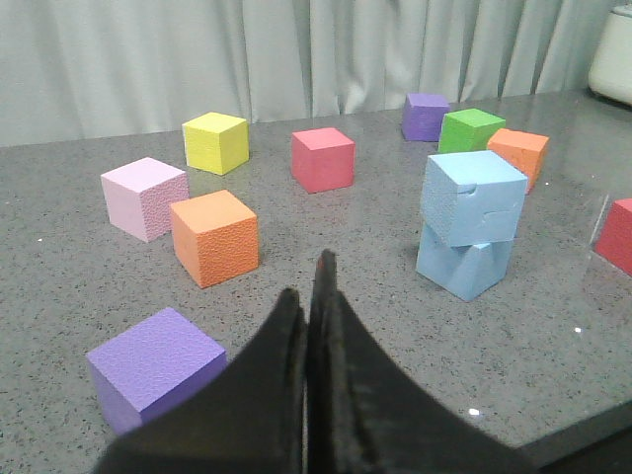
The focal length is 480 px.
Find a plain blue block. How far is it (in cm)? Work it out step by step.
Position in the image: (466, 271)
Edges: (417, 257), (505, 274)
Span in pixels = √((505 - 417)² + (274 - 257)²) = 90 px
Physical span ≈ 8.2 cm
Distance = focal length × physical span / span in pixels = 480 × 8.2 / 90 = 43.7 cm
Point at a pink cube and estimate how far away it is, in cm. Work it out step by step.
Position in the image: (323, 153)
Edges: (323, 128), (323, 191)
Span in pixels = 191 - 128 = 63 px
Physical span ≈ 8.3 cm
Distance = focal length × physical span / span in pixels = 480 × 8.3 / 63 = 63.2 cm
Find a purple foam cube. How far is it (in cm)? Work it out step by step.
Position in the image: (156, 364)
Edges: (98, 399), (206, 336)
Span in pixels = √((206 - 98)² + (399 - 336)²) = 125 px
Physical span ≈ 7.7 cm
Distance = focal length × physical span / span in pixels = 480 × 7.7 / 125 = 29.6 cm
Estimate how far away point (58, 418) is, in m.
0.324
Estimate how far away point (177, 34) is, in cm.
71.5
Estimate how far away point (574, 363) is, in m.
0.379
